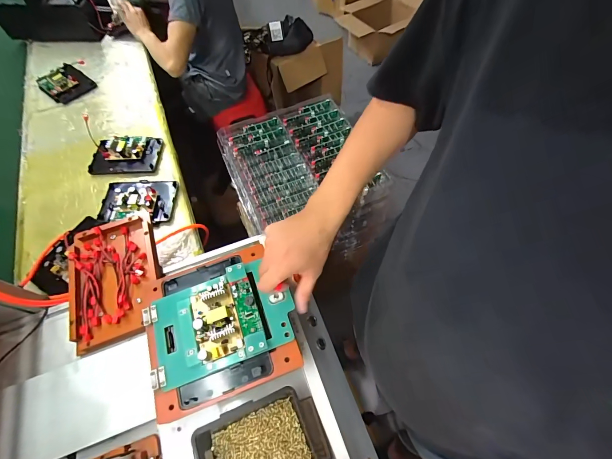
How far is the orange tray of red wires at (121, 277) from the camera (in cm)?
53.3
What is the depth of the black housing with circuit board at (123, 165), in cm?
86.7
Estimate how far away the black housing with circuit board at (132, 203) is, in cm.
78.0
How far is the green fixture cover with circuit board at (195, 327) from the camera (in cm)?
42.6
